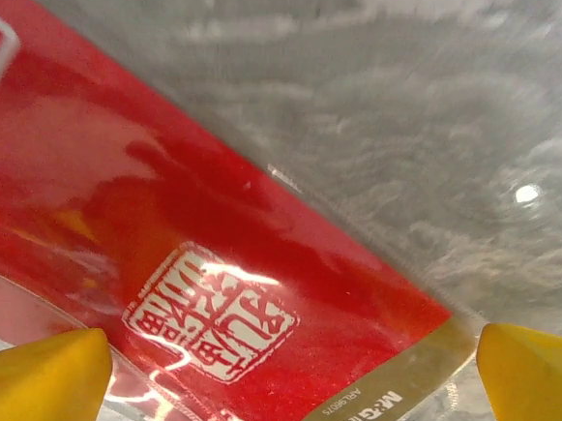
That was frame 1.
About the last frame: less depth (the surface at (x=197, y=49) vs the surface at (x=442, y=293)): the surface at (x=197, y=49)
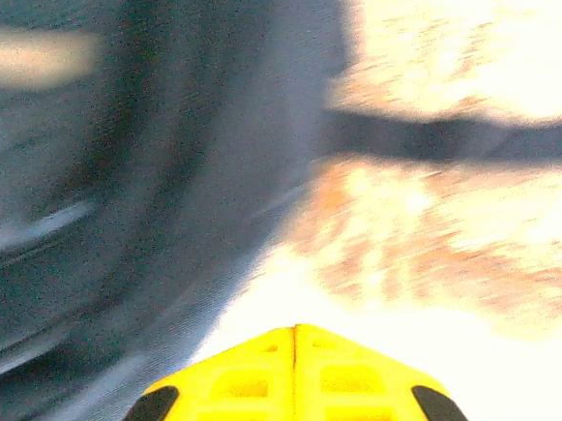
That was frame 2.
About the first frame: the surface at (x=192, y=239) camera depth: 0.094 metres
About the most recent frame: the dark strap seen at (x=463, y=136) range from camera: 0.174 metres
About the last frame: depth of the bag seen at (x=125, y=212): 0.160 metres
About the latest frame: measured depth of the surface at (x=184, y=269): 0.160 metres
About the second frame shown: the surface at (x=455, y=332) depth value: 0.164 metres
